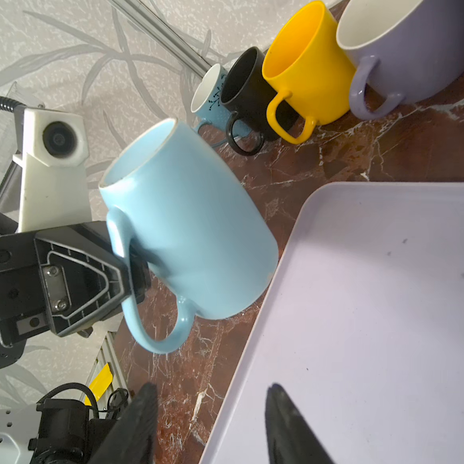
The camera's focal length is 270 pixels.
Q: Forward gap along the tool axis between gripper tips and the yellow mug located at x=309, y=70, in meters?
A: 0.261 meters or so.
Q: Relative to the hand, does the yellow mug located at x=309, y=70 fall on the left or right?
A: I'm going with right.
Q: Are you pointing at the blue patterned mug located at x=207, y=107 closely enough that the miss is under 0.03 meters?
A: no
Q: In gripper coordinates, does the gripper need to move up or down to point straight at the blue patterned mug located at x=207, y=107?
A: Move the gripper up.
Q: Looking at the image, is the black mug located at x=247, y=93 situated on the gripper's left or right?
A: Right, that's it.
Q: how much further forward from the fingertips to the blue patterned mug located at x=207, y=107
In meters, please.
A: 0.426 meters from the fingertips.
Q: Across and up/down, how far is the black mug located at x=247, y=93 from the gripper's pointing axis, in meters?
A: The in-plane displacement from the gripper axis to the black mug located at x=247, y=93 amounts to 0.059 meters to the right and 0.090 meters up.
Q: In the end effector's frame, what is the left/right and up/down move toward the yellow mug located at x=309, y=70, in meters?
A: Shift 0.110 meters to the right and 0.110 meters up.
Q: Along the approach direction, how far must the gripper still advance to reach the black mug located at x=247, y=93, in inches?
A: About 13.5 inches along the axis.
